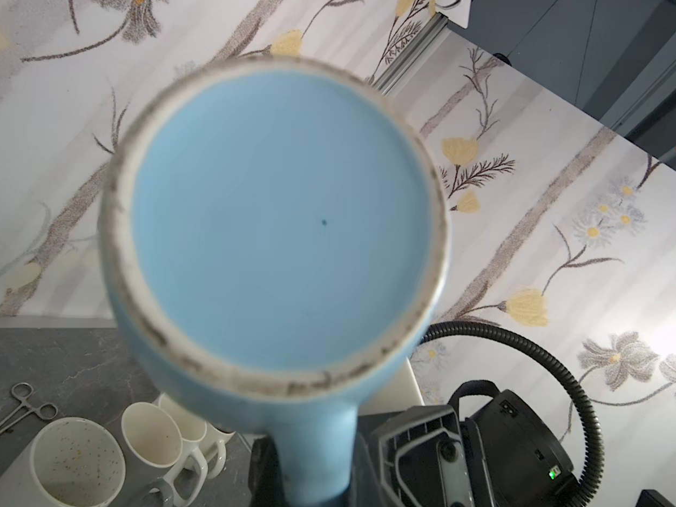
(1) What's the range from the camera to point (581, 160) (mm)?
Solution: 765
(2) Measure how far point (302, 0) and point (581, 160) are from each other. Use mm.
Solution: 624
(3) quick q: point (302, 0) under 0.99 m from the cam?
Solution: Yep
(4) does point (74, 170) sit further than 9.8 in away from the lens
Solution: Yep
